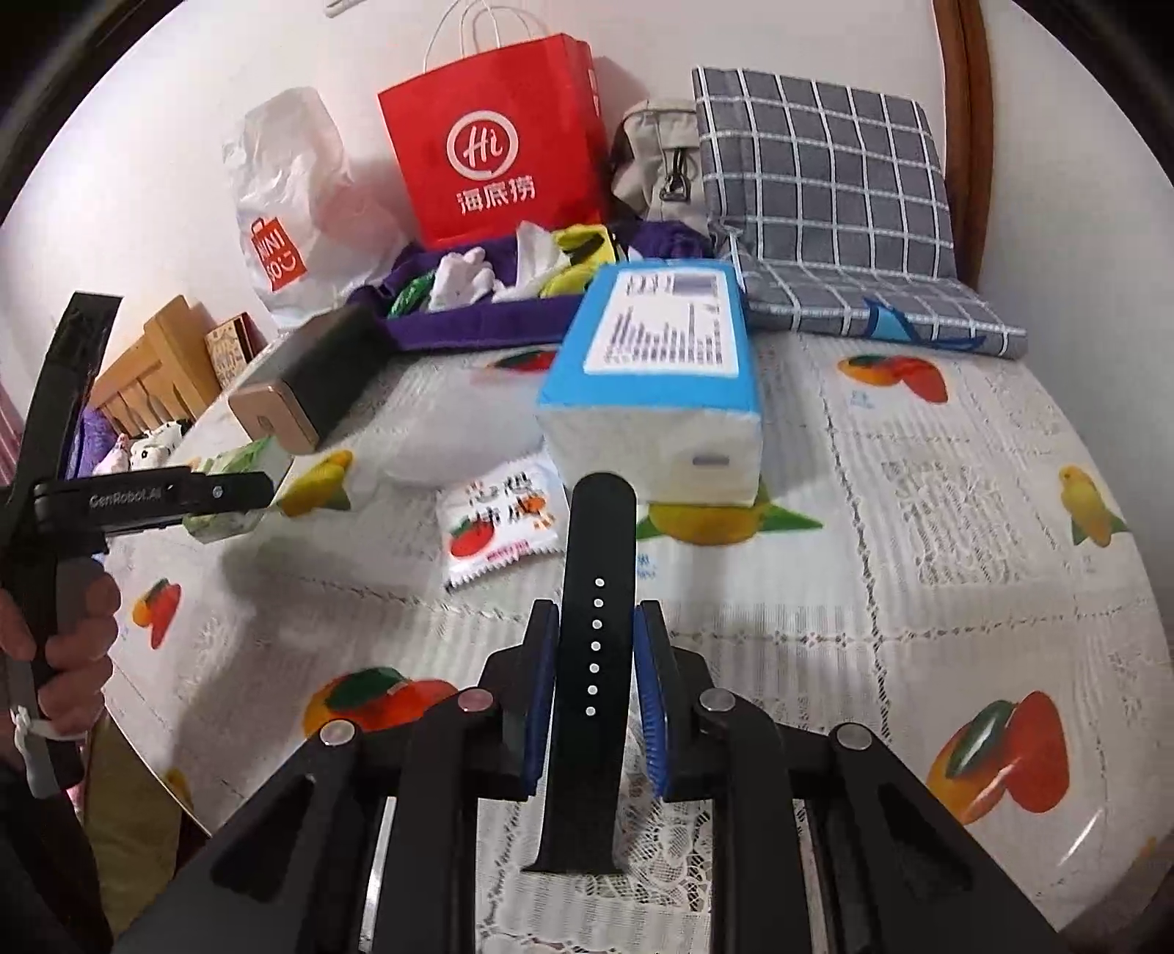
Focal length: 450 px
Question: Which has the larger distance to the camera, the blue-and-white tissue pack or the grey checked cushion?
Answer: The grey checked cushion.

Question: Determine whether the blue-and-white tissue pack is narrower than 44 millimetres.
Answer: No.

